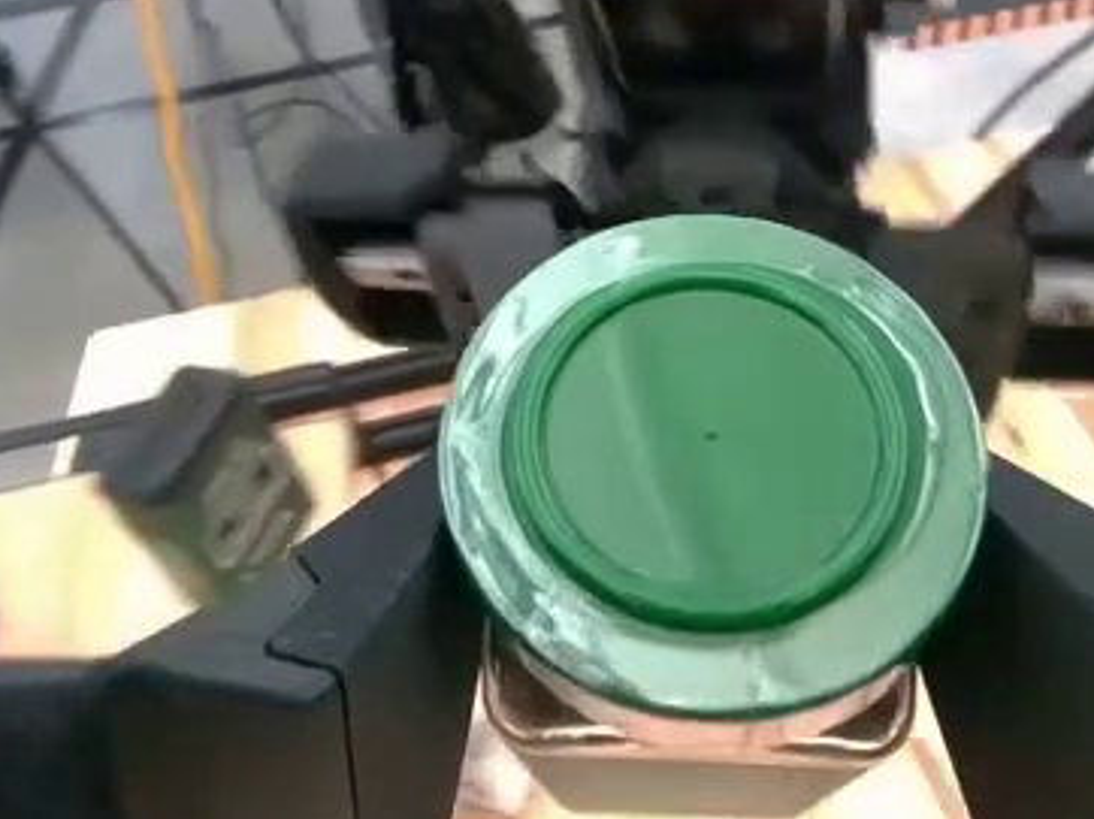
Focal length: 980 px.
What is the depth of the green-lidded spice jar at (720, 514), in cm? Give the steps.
Physical size ~ 4.1 cm
Edge pixels: (446, 504), (981, 525)
Size in pixels = sqrt((981 - 446)**2 + (525 - 504)**2) = 535 px
Depth = focal length * physical size / size in pixels = 980 * 4.1 / 535 = 7.5 cm
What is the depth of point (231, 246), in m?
2.024
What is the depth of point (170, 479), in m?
0.325
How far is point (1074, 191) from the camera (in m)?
0.179
